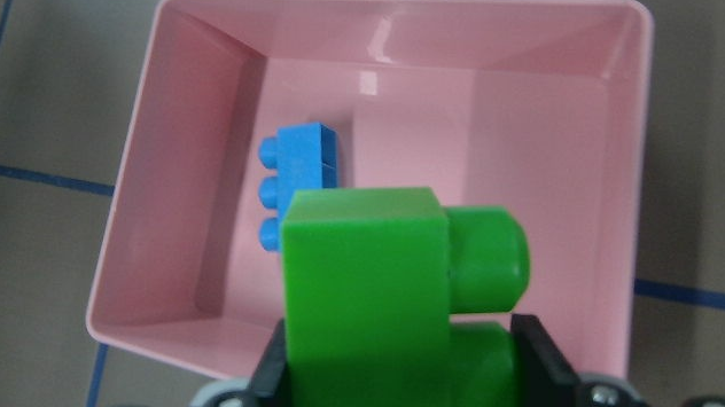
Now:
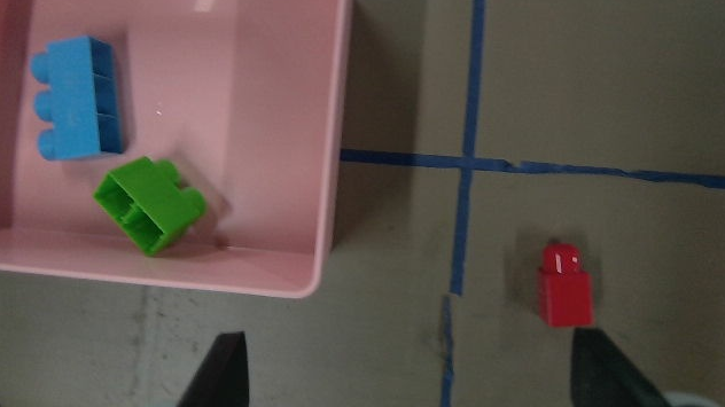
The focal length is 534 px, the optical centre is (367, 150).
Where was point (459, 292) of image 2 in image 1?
out of view
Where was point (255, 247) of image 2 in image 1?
hidden
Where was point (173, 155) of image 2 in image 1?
hidden
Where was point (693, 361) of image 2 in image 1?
out of view
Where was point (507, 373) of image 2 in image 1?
out of view
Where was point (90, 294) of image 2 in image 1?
hidden
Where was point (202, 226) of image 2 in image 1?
hidden
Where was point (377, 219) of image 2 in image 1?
[645, 367]
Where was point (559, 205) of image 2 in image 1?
out of view
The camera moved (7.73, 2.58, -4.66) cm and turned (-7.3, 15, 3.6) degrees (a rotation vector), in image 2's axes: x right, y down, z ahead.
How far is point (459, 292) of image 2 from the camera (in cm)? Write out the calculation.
In image 1: out of view, so can't triangulate
Depth ≈ 41.6 cm
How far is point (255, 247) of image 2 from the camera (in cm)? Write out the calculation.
In image 1: hidden, so can't triangulate
Depth ≈ 42.9 cm
